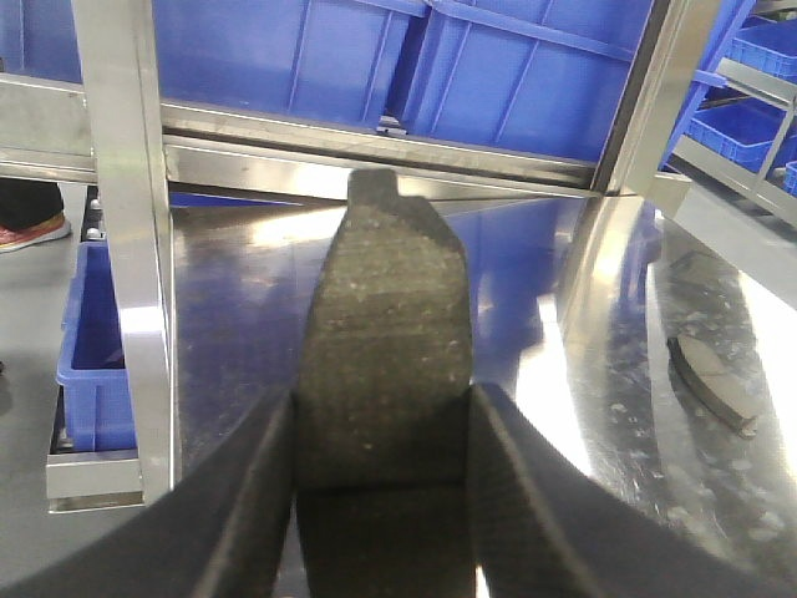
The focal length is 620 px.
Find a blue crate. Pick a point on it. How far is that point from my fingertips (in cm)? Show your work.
Where the fingertips would meet: pixel (386, 426), depth: about 12.0 cm
Blue crate: pixel (92, 374), depth: about 84.5 cm
Forward = object depth - fingertip depth = 84.5 - 12.0 = 72.5 cm
Right of the fingertips: about -39.8 cm
Down from the fingertips: about 10.9 cm
Straight-line distance = sqrt(forward^2 + right^2 + down^2) = sqrt(72.5^2 + (-39.8)^2 + 10.9^2) = 83.4 cm
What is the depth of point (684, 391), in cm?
51.5
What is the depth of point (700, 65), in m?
0.89
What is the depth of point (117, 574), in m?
0.06
